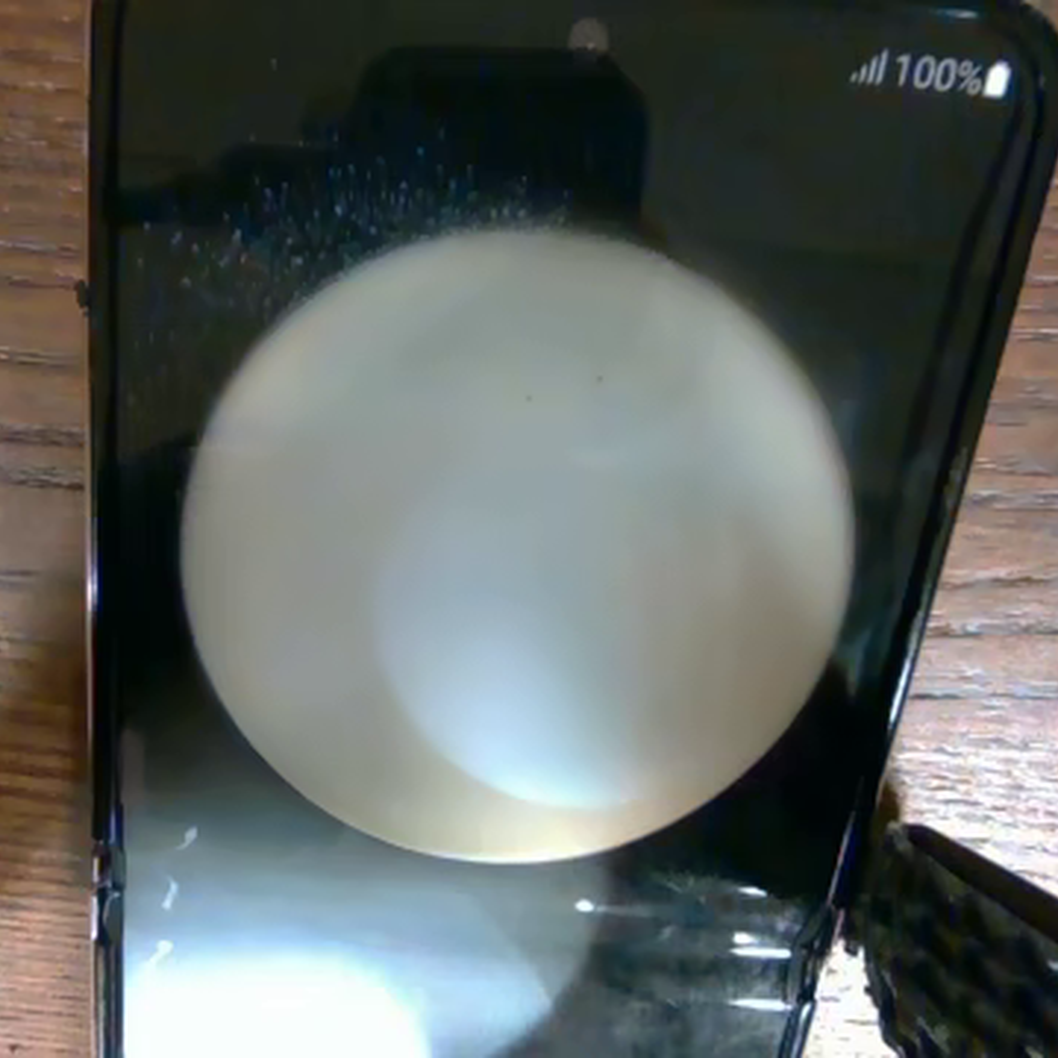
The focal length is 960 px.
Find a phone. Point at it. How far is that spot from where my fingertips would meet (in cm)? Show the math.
Where the fingertips would meet: at (424, 868), depth ≈ 9.5 cm
Phone: at (518, 556), depth ≈ 8.0 cm
Ahead = object depth − fingertip depth = 8.0 − 9.5 = -1.5 cm
Right of the fingertips ≈ 0.8 cm
Down from the fingertips ≈ -3.2 cm
Distance = √(ahead² + right² + down²) = √((-1.5)² + 0.8² + (-3.2)²) = 3.6 cm
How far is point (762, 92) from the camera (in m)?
0.070
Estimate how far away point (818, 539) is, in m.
0.081
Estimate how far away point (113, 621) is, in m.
0.085
